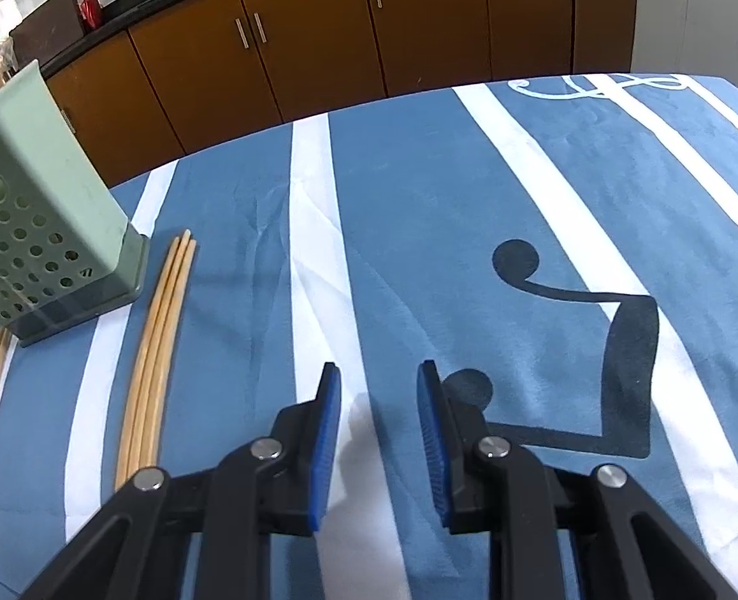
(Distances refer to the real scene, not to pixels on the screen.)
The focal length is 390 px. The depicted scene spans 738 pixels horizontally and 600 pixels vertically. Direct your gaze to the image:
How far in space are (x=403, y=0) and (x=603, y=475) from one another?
135.2cm

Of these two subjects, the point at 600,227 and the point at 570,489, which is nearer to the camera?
the point at 570,489

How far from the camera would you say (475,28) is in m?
1.091

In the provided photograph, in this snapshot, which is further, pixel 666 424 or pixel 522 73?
pixel 522 73

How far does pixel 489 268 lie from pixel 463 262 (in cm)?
1.2

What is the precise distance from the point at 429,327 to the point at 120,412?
154 mm

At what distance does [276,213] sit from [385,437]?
14.3cm

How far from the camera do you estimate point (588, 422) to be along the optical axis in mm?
121

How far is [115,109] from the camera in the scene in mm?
1021

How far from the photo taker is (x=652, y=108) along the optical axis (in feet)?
0.771

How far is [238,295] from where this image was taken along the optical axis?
7.41 inches

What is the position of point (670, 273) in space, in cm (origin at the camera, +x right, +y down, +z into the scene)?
(14.5, -1.1, 14.8)

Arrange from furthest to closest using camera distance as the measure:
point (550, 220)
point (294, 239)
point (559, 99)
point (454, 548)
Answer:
point (559, 99)
point (294, 239)
point (550, 220)
point (454, 548)

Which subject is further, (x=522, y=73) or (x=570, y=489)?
(x=522, y=73)

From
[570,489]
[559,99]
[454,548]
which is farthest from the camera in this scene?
[559,99]

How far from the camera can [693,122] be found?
21.8 centimetres

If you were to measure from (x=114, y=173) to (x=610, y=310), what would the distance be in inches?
62.56

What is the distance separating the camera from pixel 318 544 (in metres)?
0.115

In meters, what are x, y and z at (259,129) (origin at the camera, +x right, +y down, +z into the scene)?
(-0.395, -0.602, 1.260)

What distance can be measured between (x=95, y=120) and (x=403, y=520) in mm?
1501

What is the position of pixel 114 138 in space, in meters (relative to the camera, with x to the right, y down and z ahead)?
(-0.924, -0.563, 1.103)

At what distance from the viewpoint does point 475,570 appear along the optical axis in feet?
0.330

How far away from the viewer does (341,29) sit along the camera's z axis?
3.394 ft
